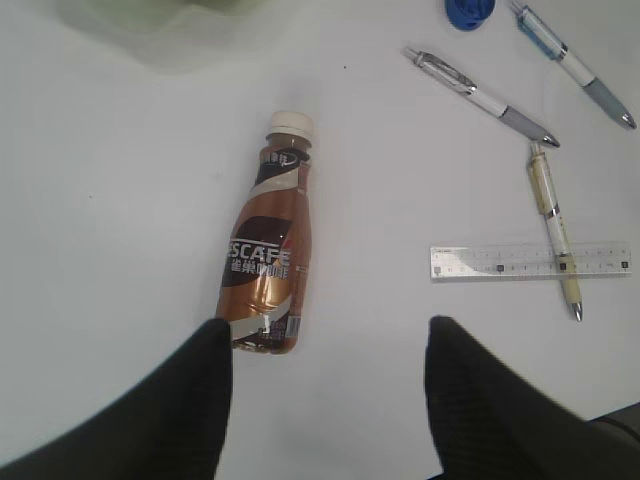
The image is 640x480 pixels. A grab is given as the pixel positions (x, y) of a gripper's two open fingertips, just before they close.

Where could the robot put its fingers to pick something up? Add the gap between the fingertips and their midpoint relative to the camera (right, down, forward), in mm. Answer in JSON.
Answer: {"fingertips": [[219, 218], [325, 237]], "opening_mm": 75, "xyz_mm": [-33, 3, 345]}

